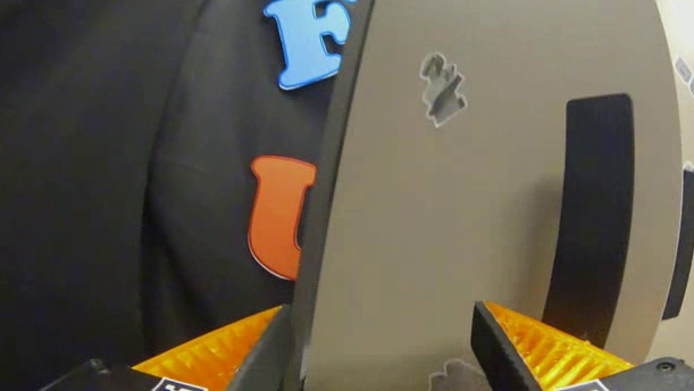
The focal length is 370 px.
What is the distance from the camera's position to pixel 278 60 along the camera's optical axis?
82.7 cm

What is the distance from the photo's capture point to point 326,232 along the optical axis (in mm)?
294

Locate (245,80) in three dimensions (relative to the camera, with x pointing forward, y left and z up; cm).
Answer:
(82.1, 25.4, 30.9)

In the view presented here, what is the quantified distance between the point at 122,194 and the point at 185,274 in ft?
0.836

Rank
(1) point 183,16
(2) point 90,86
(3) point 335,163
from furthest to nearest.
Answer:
(1) point 183,16 → (2) point 90,86 → (3) point 335,163

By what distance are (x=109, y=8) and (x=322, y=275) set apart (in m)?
0.708

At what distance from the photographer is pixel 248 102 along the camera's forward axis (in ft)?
2.682

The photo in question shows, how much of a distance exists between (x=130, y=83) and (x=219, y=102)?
0.233 m

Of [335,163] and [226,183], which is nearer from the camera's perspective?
[335,163]

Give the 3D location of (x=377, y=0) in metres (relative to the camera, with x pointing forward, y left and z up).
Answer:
(0.303, -0.025, 0.212)

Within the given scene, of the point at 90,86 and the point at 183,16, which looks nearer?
the point at 90,86

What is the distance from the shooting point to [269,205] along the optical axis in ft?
2.642

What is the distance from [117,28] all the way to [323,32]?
0.502 meters

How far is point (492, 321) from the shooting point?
13.1 cm

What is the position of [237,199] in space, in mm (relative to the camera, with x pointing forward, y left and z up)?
(802, 248, -15)

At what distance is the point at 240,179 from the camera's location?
2.644 feet

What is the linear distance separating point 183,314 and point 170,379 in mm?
835

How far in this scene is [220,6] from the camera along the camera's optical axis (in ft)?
2.728

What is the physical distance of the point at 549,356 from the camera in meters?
0.097

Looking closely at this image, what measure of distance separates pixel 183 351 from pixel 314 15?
0.921 m

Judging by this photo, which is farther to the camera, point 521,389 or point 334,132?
point 334,132

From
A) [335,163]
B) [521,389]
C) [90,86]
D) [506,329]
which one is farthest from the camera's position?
[90,86]

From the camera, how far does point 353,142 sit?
0.959ft
